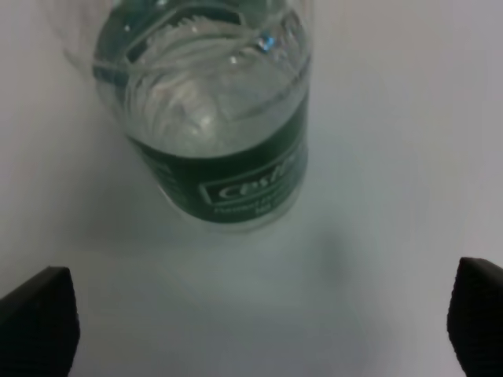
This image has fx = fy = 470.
<question>Distance and direction, both horizontal and vertical, from the gripper's aim to the beverage near 196,93, in cm? Leave out the unit. Positive means right and up.</question>
<answer>(-2.6, +3.6)</answer>
<question>What forward distance along the approach axis separates the fingertips from the beverage near 196,93, in cm? Leave out the unit.</question>
<answer>10.1</answer>
